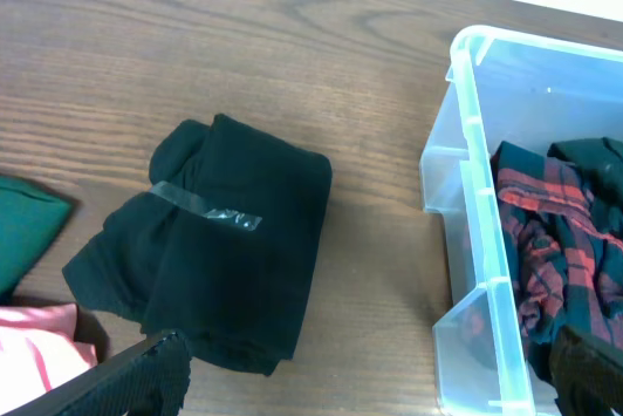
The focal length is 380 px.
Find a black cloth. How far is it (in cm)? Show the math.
Position in the image: (202, 277)
Edges: (128, 202), (310, 277)
Size in the image = √((310 - 128)² + (277 - 202)²) = 197 px
True size ≈ 13.5 cm
Distance from the camera = focal length × true size / size in the image = 380 × 13.5 / 197 = 26.0 cm
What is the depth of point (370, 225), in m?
0.340
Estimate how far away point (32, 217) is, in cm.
26.2
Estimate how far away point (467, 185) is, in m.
0.225
